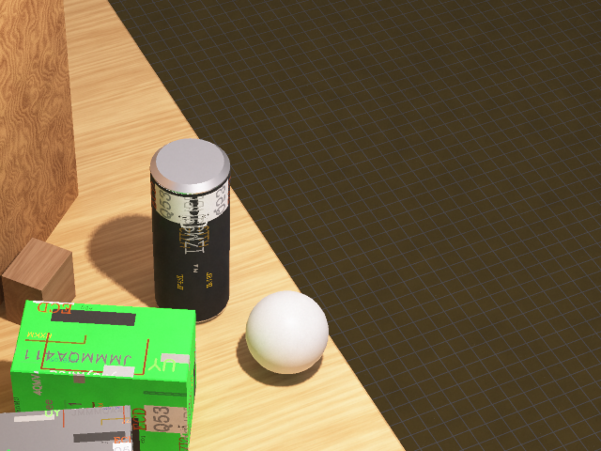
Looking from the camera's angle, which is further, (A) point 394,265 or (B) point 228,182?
(A) point 394,265

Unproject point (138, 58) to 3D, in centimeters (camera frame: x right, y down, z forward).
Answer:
(-13.4, -13.8, 141.4)

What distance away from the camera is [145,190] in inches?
51.29

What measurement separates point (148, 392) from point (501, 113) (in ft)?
5.832

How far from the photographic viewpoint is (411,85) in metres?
2.826

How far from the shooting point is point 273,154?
8.838ft

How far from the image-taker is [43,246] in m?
1.193

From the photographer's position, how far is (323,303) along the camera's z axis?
2472 millimetres

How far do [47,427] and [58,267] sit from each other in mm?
279

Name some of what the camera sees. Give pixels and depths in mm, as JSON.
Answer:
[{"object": "box", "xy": [110, 365], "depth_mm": 1078}, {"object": "can", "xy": [191, 226], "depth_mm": 1136}]

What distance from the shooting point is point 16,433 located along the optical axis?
0.911 meters

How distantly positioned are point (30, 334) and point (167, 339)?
0.288ft

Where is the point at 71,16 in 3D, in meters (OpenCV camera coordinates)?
(-0.194, -0.177, 1.451)

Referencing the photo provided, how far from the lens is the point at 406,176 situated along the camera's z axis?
266.9 cm

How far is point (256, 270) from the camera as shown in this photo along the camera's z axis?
4.091 ft

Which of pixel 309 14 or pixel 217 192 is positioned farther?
pixel 309 14

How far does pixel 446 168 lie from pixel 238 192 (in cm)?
33.0
